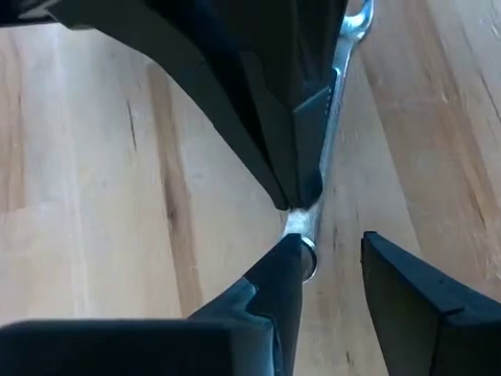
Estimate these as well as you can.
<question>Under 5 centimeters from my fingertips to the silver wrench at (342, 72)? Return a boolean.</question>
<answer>False</answer>
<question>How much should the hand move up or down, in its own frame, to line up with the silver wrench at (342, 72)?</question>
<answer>Up by 5.3 centimeters</answer>
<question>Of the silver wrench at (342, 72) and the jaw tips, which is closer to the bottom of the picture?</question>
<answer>The jaw tips</answer>
